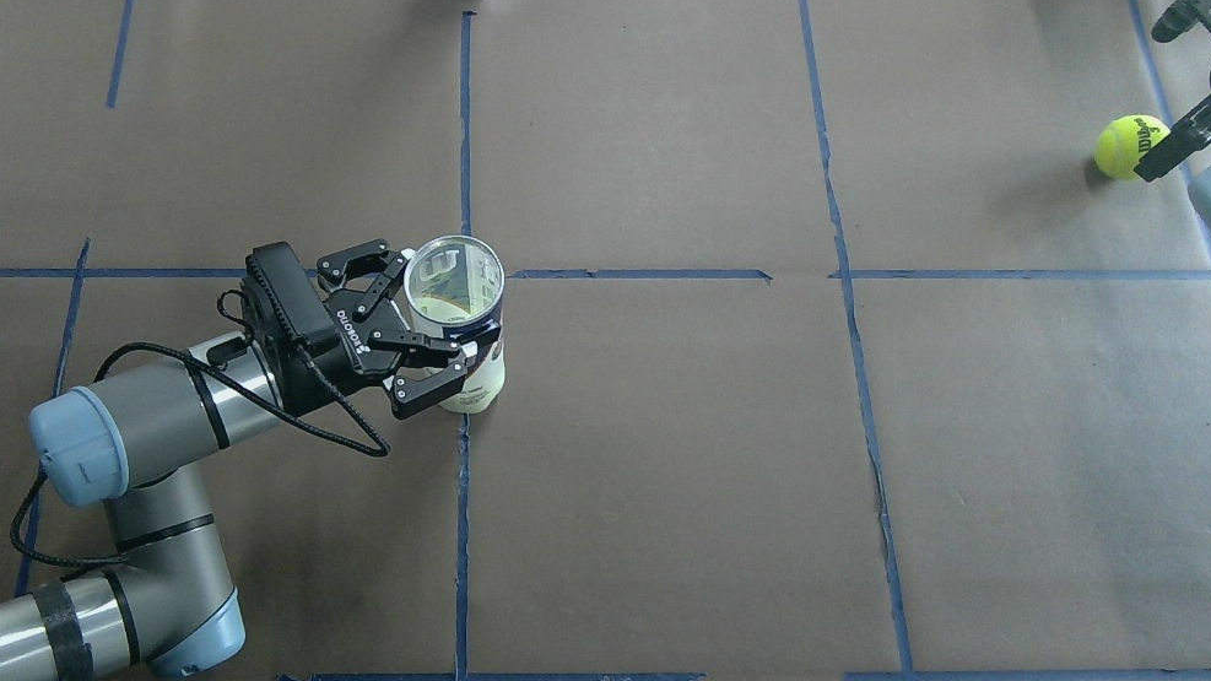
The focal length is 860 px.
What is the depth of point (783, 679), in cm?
75.8
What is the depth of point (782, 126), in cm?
97.0
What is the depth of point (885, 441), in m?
0.83
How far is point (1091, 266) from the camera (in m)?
0.90
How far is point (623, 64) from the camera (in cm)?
99.4
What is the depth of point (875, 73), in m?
0.99
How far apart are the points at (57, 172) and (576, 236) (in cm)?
56.8
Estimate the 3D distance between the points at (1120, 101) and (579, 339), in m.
0.70
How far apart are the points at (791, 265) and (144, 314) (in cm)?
67.4
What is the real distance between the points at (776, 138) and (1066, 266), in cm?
32.9
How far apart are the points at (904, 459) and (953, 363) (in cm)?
11.9
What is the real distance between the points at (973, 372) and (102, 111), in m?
0.97
